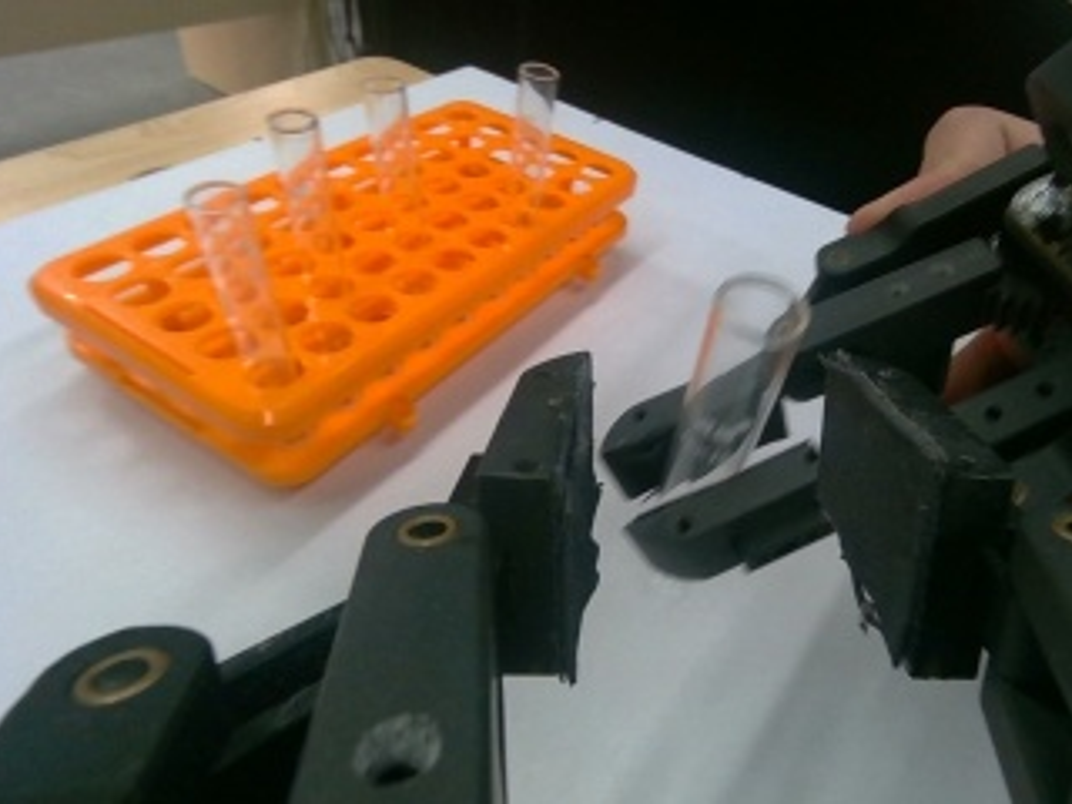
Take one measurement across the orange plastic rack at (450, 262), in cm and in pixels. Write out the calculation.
Physical size ≈ 23.7 cm
Opposite edges: (129, 390), (630, 191)
Size in pixels = sqrt((630 - 129)^2 + (390 - 191)^2) = 539 px
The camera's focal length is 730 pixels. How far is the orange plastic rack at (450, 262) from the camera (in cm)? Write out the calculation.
Distance from the camera = focal length * physical size / size in pixels = 730 * 23.7 / 539 = 32.1 cm
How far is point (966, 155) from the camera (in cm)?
17.3
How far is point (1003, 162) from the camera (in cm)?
15.4
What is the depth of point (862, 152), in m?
1.002
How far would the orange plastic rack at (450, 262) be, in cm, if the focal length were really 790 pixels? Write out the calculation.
Distance from the camera = focal length * physical size / size in pixels = 790 * 23.7 / 539 = 34.7 cm
